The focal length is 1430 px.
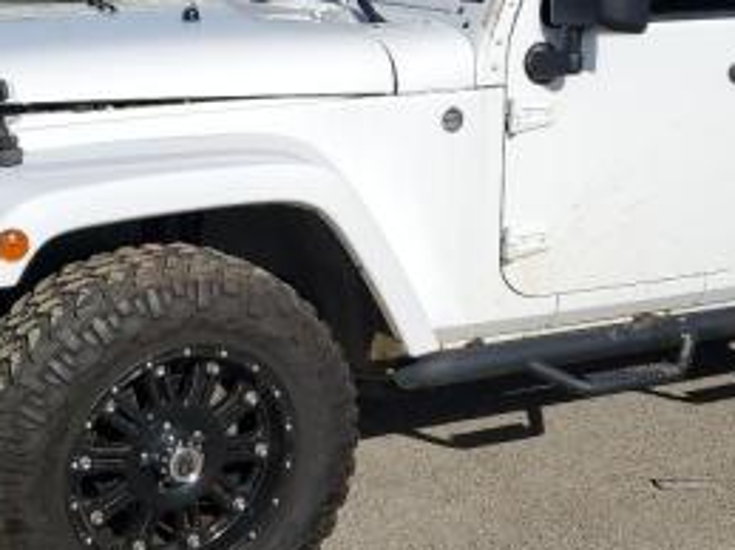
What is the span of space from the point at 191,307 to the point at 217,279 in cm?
9

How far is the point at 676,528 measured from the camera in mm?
4206

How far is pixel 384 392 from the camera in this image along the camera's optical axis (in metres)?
5.12

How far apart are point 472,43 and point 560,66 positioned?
24 centimetres

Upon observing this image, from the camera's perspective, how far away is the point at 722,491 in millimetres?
4482

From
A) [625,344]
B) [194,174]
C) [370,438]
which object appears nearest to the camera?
[194,174]

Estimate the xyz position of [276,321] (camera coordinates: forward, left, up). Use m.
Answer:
(3.37, 0.21, -0.11)

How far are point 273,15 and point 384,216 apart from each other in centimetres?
85

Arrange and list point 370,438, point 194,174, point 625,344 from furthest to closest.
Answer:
point 370,438 → point 625,344 → point 194,174

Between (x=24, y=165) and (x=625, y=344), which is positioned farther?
(x=625, y=344)

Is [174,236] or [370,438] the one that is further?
[370,438]

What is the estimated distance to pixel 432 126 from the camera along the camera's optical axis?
367 centimetres

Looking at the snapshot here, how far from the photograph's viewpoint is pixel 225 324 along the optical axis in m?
3.29

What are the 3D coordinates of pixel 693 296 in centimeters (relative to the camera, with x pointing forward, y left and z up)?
(426, -97, -6)

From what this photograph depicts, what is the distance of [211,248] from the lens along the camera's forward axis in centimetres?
371

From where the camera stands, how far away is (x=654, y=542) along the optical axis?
4.11 m

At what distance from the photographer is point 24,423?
10.2ft

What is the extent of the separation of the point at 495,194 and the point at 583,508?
1097 mm

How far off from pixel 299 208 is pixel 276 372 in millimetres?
417

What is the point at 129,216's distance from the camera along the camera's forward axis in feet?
10.4

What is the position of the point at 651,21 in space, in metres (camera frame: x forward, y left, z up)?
(3.94, -0.79, 0.70)

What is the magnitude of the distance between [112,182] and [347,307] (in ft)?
3.11
